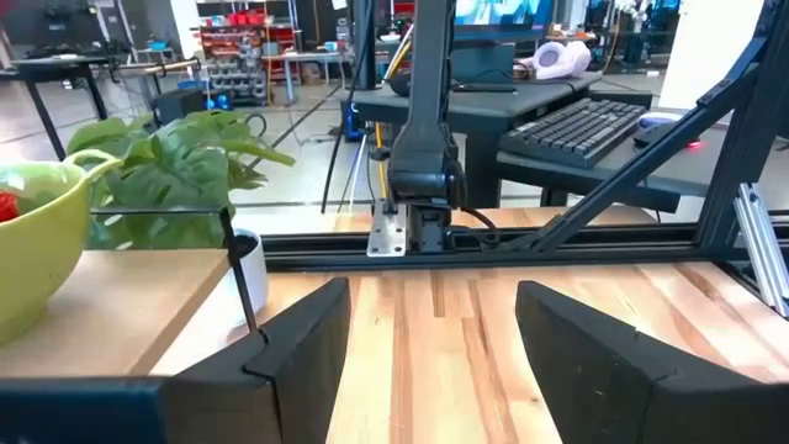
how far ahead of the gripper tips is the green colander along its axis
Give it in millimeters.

74 millimeters

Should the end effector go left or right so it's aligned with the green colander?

left

